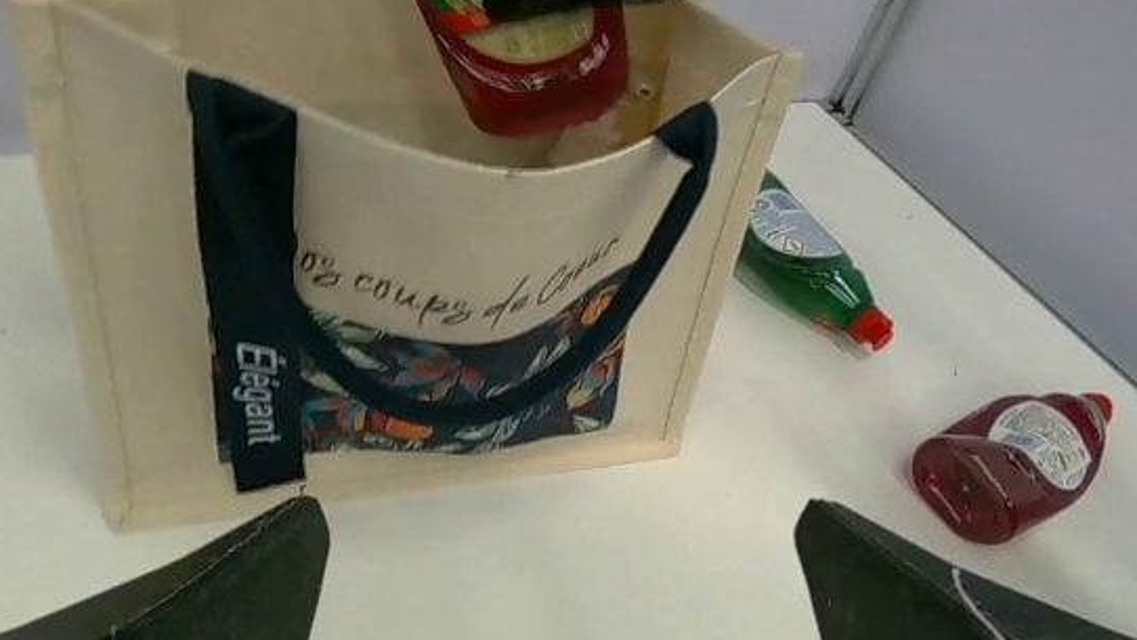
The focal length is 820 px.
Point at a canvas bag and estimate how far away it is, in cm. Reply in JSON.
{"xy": [288, 221], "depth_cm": 30.9}
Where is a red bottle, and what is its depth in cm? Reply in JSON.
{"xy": [1020, 460], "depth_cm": 53.9}
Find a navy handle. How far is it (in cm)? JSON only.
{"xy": [689, 135], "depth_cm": 33.1}
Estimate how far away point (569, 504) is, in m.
0.50
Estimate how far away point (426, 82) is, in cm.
45.1
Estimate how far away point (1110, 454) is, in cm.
65.8
